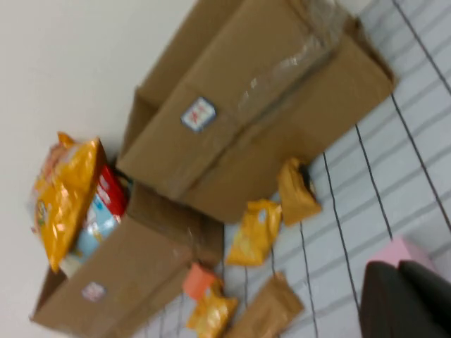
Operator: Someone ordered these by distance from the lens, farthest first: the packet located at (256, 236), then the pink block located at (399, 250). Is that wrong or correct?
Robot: Correct
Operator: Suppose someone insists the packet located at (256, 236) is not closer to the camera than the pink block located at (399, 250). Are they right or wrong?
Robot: Right
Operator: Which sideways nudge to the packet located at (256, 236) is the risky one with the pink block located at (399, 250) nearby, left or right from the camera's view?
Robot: Right
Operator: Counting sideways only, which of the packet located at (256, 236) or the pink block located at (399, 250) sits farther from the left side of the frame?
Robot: The pink block
